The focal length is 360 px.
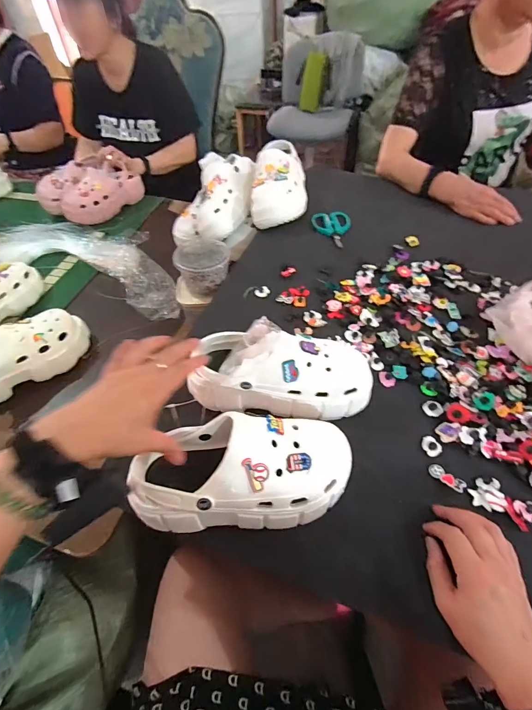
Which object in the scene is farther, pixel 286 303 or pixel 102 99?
pixel 102 99

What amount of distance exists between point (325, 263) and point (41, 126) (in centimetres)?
144.7

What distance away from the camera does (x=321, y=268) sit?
722 mm

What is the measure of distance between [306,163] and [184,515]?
2680 millimetres

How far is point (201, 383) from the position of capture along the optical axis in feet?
1.539

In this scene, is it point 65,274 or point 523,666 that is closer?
point 523,666

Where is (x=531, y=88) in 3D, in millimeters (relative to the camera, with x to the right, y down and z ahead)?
(659, -663, 944)

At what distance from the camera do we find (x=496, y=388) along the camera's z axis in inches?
20.08

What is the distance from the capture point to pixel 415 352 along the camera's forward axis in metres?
0.569

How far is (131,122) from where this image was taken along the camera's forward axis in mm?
1257

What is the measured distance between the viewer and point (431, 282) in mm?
682

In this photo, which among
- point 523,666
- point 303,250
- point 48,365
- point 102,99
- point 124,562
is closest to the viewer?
point 523,666

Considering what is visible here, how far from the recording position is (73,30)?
1061 millimetres

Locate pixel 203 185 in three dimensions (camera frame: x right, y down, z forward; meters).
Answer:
(-0.149, -0.397, 0.847)

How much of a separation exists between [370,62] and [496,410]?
2.313 meters

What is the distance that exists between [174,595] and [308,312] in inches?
19.68

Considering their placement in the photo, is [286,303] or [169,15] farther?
[169,15]

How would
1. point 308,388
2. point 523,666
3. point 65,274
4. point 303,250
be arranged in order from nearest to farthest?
1. point 523,666
2. point 308,388
3. point 303,250
4. point 65,274

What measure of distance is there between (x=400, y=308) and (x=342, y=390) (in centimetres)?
24.9

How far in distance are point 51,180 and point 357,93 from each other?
6.106 feet

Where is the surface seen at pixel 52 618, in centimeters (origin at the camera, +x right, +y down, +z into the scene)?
(-33.9, 41.8, 53.2)

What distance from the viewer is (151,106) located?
121.8 centimetres

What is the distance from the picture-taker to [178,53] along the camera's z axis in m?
1.367
